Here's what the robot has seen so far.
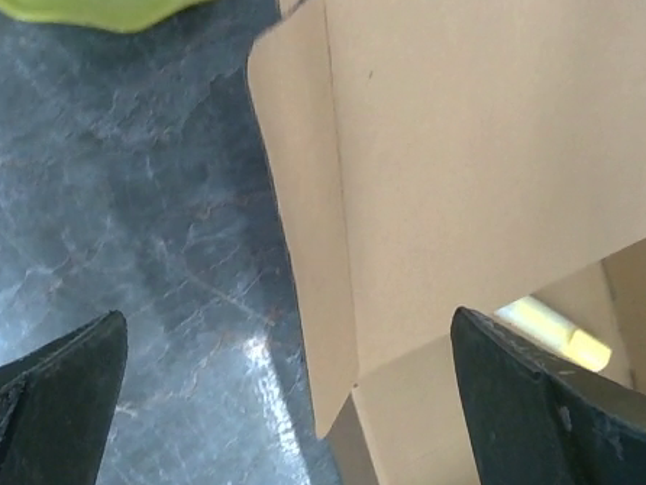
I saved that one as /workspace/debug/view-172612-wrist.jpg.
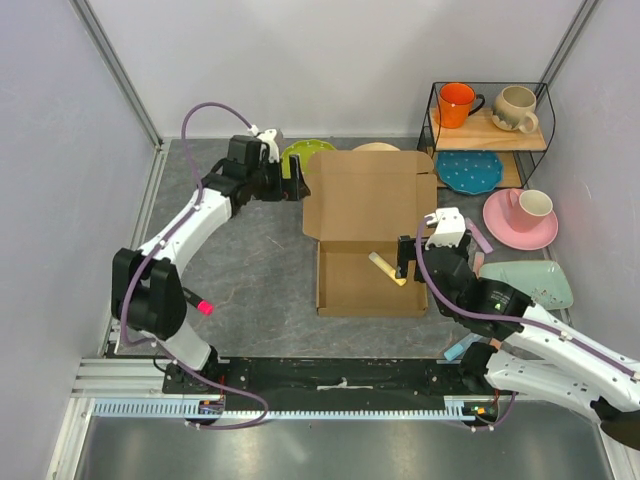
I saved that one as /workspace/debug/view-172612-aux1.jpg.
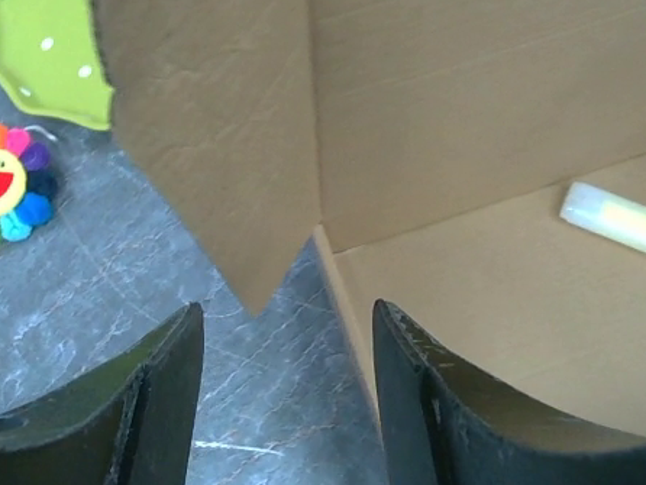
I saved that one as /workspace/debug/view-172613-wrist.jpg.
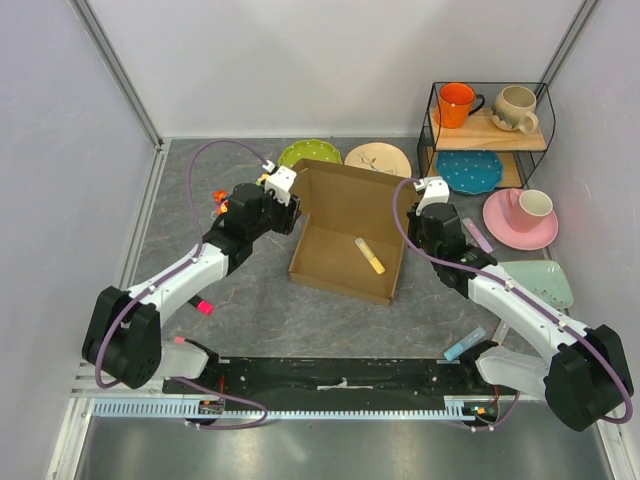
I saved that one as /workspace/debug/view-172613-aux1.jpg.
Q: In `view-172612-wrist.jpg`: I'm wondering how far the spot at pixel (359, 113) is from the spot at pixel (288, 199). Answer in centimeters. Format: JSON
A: {"value_cm": 5.2}
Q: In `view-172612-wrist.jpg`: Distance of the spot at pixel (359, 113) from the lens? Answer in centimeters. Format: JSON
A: {"value_cm": 22.4}
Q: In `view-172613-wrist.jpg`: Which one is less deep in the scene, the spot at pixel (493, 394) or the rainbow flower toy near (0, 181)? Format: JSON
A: {"value": "spot at pixel (493, 394)"}
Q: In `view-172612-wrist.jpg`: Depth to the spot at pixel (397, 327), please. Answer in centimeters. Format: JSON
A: {"value_cm": 28.0}
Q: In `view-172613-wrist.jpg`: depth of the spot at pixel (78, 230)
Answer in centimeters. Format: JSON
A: {"value_cm": 32.2}
